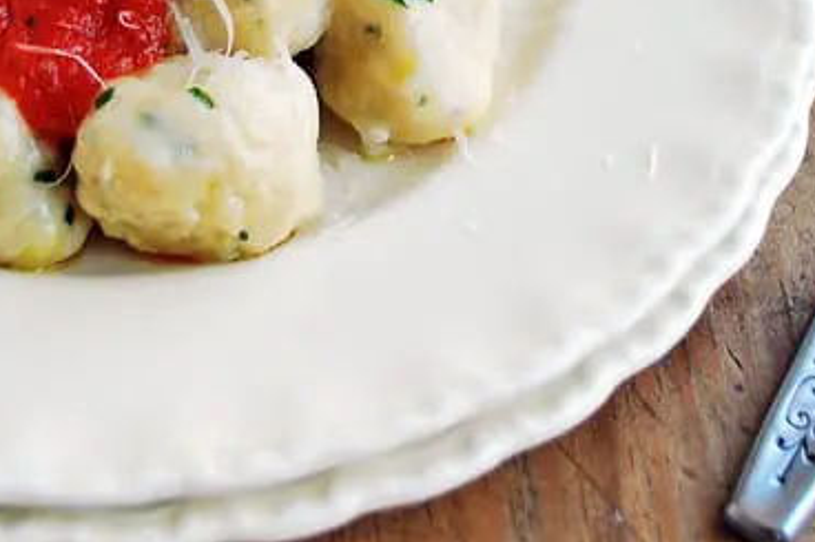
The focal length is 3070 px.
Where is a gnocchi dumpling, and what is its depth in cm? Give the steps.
Location: (204, 158)
Edges: (76, 175), (317, 140)
Size in the image = sqrt((317 - 76)^2 + (175 - 140)^2) = 244 px
Physical size: about 4.3 cm
Depth = focal length * physical size / size in the image = 3070 * 4.3 / 244 = 54.1 cm
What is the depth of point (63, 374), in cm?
51.6
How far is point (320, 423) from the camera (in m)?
0.507
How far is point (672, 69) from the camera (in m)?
0.580
